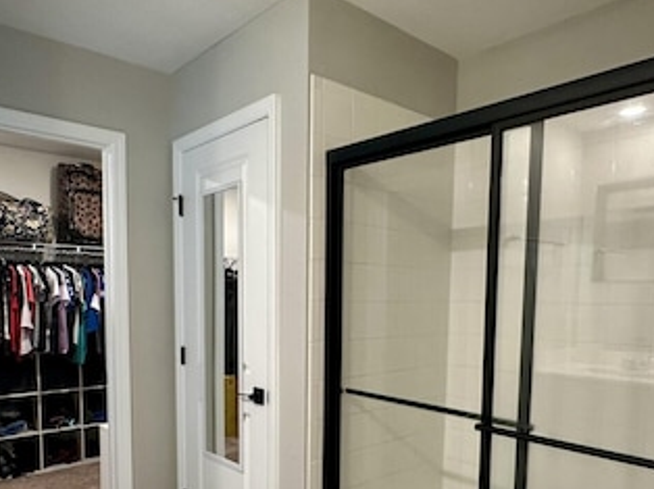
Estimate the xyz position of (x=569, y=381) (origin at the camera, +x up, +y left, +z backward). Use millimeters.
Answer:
(-449, -772, -1643)

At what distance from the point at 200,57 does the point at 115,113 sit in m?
0.47

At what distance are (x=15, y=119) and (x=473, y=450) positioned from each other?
241 centimetres

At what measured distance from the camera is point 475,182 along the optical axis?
89.7 inches

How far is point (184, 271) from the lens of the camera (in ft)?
8.61

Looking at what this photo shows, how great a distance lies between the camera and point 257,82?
2273mm

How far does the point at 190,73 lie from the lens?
265cm

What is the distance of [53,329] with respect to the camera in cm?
359

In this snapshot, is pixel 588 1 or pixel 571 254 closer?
pixel 571 254

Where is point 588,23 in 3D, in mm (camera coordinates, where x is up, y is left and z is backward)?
(824, -1019, -2294)

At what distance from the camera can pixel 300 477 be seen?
75.8 inches

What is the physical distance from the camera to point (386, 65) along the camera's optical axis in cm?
235

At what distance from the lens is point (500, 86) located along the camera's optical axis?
2.57 m

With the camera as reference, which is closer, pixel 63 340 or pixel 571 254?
pixel 571 254

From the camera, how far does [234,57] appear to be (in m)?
2.39

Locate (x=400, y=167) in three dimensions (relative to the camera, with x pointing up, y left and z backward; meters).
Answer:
(0.28, -0.29, -2.21)

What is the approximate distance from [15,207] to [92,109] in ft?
5.84

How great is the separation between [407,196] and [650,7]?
3.50 ft

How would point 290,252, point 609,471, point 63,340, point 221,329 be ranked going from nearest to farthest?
point 609,471 < point 290,252 < point 221,329 < point 63,340

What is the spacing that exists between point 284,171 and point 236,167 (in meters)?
0.34

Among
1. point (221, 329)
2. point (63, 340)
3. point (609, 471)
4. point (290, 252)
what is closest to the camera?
point (609, 471)

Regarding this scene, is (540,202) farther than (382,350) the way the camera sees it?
No

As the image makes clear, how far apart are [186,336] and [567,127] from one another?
1.89m
